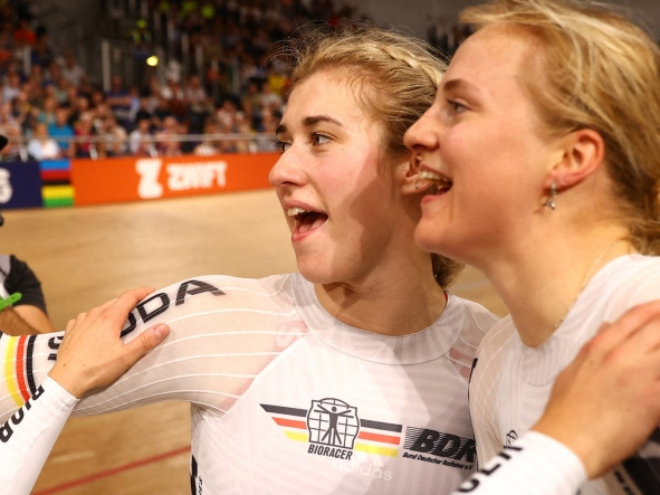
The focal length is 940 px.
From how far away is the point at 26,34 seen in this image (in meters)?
16.9

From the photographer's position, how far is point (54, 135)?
1324 centimetres

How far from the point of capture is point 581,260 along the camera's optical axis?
1.50 meters

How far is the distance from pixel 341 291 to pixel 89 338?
20.9 inches

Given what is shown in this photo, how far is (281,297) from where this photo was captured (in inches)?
80.3

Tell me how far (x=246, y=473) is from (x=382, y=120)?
0.76m

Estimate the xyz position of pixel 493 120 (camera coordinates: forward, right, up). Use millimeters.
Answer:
(1498, 248, 195)

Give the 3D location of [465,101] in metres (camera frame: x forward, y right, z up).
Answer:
(1.54, 0.21, 0.23)

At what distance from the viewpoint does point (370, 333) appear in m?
1.93

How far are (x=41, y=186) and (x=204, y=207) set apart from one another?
2.46 m

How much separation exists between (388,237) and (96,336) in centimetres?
63

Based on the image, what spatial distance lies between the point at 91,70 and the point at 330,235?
1839 cm

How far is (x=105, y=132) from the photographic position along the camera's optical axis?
1444 centimetres

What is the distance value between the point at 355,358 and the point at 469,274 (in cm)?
970

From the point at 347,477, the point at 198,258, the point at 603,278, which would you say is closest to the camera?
the point at 603,278

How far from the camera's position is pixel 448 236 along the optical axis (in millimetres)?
1541

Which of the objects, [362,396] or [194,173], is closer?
[362,396]

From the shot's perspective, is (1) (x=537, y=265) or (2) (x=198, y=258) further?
(2) (x=198, y=258)

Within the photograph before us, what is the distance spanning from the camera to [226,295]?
197 centimetres

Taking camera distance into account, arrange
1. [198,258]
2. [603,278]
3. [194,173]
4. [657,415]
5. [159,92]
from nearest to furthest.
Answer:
[657,415] < [603,278] < [198,258] < [194,173] < [159,92]

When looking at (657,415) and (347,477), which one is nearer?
(657,415)

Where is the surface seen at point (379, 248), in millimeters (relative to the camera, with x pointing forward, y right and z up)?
(1956, 98, -3)

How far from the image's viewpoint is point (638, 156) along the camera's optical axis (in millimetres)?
1503
